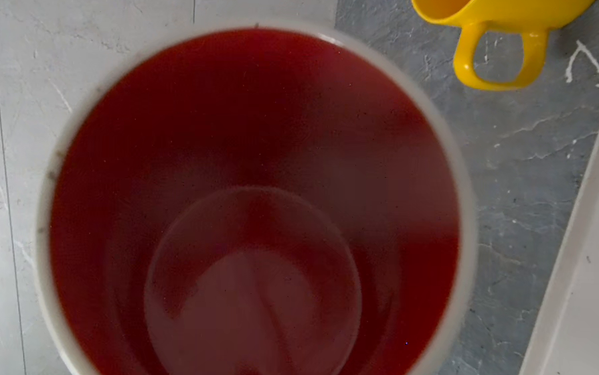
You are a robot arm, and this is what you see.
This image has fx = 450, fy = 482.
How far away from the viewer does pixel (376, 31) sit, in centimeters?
53.9
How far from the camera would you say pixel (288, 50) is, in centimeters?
10.1
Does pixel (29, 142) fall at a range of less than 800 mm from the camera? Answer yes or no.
Yes
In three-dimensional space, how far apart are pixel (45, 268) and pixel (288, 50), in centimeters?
6.5
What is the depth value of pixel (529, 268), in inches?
14.1
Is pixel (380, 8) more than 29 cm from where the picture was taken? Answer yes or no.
Yes
